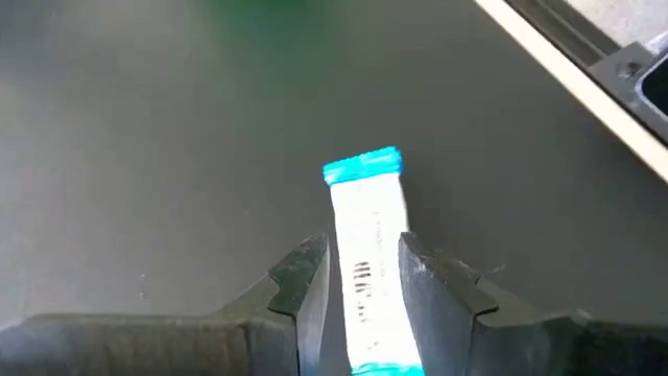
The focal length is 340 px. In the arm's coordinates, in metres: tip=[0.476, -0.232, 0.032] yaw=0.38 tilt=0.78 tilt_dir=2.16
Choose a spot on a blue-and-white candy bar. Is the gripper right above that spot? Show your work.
Blue-and-white candy bar: pixel (367, 260)
Going straight down, the gripper lands at: (374, 262)
Gap right in the image ≈ -0.002 m
Gap up in the image ≈ 0.001 m
Image right, in the arm's axes = (cos(yaw), sin(yaw)) = (cos(0.38), sin(0.38)) = (0.929, 0.371)
Image up, in the arm's axes = (-sin(yaw), cos(yaw)) = (-0.371, 0.929)
Move = gap right × image right + gap up × image up = -0.002 × (0.929, 0.371) + 0.001 × (-0.371, 0.929) = (-0.002, 0.000) m
New position = tip + move = (0.476, -0.232) + (-0.002, 0.000) = (0.474, -0.232) m
Distance to move = √((-0.002)² + 0.000²) = 0.002 m
Lined up (within 0.02 m)? 0.002 < 0.02, so yes
